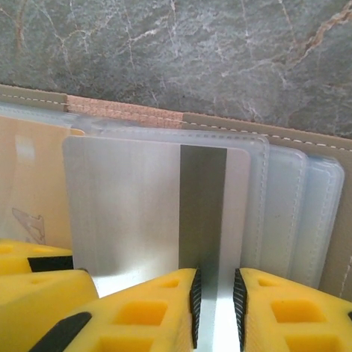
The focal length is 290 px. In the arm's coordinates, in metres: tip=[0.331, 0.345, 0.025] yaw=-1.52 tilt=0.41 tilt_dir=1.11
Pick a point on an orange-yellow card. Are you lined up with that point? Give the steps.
Orange-yellow card: pixel (13, 173)
Going straight down, the gripper lands at: (219, 279)
Offset right in the image ≈ -0.082 m
Offset up in the image ≈ 0.028 m
Image right, in the arm's axes = (cos(yaw), sin(yaw)) = (cos(-1.52), sin(-1.52)) = (0.051, -0.999)
Image up, in the arm's axes = (-sin(yaw), cos(yaw)) = (0.999, 0.051)
Move = offset right × image right + offset up × image up = -0.082 × (0.051, -0.999) + 0.028 × (0.999, 0.051) = (0.024, 0.083) m
Target = tip + move = (0.331, 0.345) + (0.024, 0.083) = (0.355, 0.428) m
Length of the move = √(0.024² + 0.083²) = 0.086 m
Lined up (within 0.02 m)? 0.086 ≥ 0.02, so no
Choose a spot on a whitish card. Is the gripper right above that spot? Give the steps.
Whitish card: pixel (126, 203)
Going straight down, the gripper lands at: (219, 279)
Offset right in the image ≈ -0.028 m
Offset up in the image ≈ 0.024 m
Image right, in the arm's axes = (cos(yaw), sin(yaw)) = (cos(-1.52), sin(-1.52)) = (0.051, -0.999)
Image up, in the arm's axes = (-sin(yaw), cos(yaw)) = (0.999, 0.051)
Move = offset right × image right + offset up × image up = -0.028 × (0.051, -0.999) + 0.024 × (0.999, 0.051) = (0.023, 0.029) m
Target = tip + move = (0.331, 0.345) + (0.023, 0.029) = (0.354, 0.374) m
Length of the move = √(0.023² + 0.029²) = 0.037 m
Lined up (within 0.02 m)? 0.037 ≥ 0.02, so no
